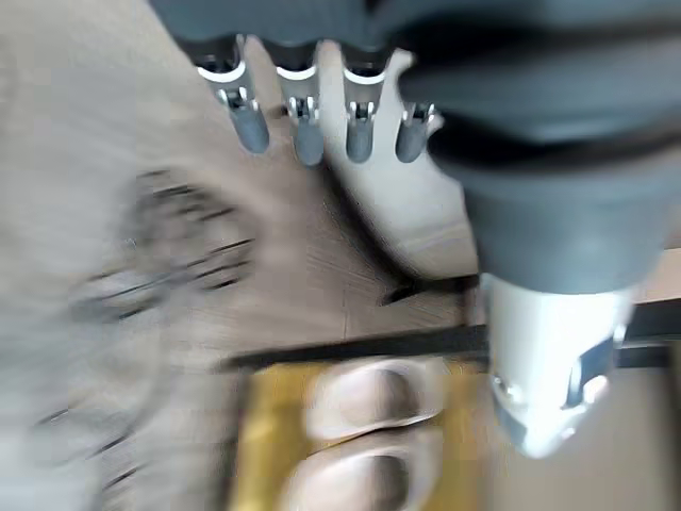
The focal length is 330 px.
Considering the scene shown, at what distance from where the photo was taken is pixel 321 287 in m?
0.80

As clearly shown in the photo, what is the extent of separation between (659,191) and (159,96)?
0.76 metres

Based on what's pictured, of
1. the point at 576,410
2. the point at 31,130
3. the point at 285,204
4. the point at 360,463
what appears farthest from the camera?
the point at 285,204

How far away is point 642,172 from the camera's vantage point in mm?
54

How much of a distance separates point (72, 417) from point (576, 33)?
2.032 ft

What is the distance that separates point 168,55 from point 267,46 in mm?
723

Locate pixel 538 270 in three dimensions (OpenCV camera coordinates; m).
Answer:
(0.044, -0.001, 0.076)

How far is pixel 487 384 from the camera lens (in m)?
0.49

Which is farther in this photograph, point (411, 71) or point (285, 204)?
point (285, 204)

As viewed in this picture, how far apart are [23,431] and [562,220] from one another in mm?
612

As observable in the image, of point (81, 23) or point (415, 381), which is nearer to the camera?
point (415, 381)

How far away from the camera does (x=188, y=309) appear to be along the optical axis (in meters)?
0.58

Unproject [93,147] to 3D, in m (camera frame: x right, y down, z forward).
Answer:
(-0.405, -0.204, 0.533)

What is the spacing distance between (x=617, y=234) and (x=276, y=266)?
2.262 ft

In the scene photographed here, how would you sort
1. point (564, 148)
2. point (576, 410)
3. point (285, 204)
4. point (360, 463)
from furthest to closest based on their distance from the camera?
point (285, 204) > point (360, 463) > point (576, 410) > point (564, 148)

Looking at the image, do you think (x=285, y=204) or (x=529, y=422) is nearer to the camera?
(x=529, y=422)

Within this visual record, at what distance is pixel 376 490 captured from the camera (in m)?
0.38

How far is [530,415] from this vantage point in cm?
11.5

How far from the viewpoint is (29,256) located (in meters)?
0.46

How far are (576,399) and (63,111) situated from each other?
71.8 centimetres

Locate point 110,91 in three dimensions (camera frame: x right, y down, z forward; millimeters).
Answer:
(-400, -313, 564)

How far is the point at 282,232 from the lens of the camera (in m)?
0.75

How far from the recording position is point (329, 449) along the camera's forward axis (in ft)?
1.20
